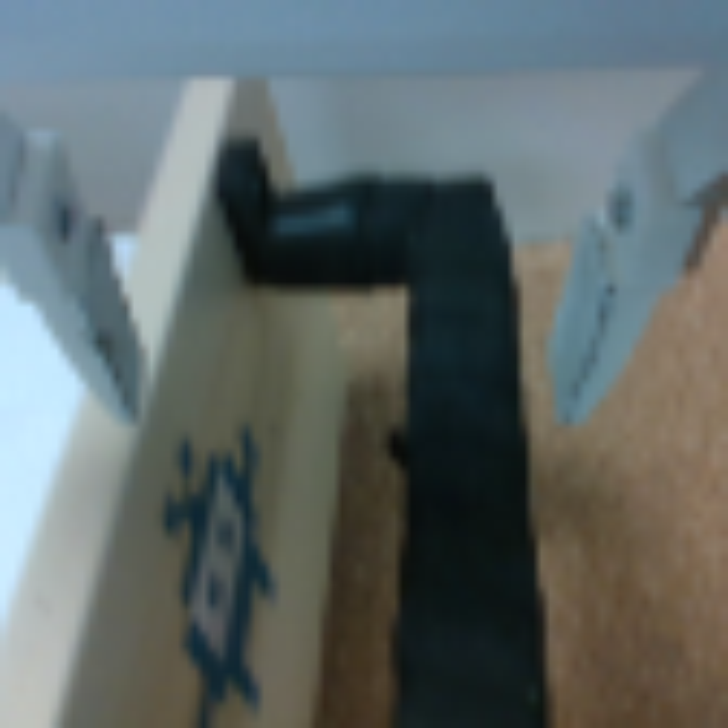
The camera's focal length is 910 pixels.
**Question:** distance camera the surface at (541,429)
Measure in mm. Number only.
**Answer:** 393

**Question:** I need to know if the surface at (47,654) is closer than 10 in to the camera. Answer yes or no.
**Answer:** yes

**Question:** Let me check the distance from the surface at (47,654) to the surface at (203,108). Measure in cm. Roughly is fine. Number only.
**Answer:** 16

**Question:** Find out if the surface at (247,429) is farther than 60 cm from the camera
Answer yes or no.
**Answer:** no

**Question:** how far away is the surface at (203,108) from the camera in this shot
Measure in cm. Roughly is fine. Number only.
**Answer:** 25

